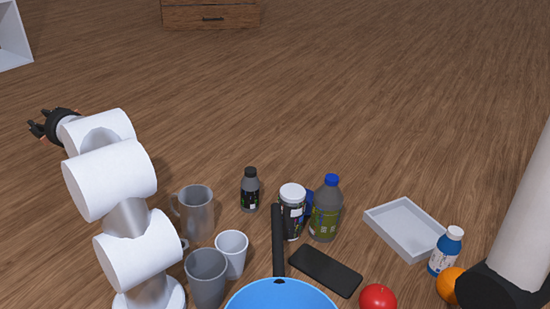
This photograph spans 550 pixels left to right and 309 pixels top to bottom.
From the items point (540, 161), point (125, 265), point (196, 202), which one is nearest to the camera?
point (540, 161)

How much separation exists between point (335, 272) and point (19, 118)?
1.157 meters

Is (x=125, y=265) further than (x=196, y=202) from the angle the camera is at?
No

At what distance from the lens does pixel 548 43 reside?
2.254 meters

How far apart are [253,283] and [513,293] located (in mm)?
383

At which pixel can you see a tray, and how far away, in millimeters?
(405, 228), 975 millimeters

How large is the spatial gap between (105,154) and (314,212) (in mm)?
477

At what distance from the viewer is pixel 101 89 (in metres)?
1.513

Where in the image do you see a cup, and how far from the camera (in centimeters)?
(233, 245), 82.7 centimeters

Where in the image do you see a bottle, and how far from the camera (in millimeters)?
(326, 210), 864 millimeters

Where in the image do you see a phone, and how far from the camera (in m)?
(325, 270), 0.844 m

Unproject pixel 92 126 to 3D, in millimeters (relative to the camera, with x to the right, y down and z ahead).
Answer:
(-337, -52, 715)

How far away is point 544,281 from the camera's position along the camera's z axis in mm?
581

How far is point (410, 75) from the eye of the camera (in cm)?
178.6

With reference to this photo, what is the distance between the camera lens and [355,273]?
842mm

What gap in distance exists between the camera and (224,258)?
0.723m

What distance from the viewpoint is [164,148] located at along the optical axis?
3.947 feet

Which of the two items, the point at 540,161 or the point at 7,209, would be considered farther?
the point at 7,209

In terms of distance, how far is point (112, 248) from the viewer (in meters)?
0.582

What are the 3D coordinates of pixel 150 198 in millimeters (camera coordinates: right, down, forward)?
(-325, 114, 1010)

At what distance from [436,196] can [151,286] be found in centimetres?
79.0
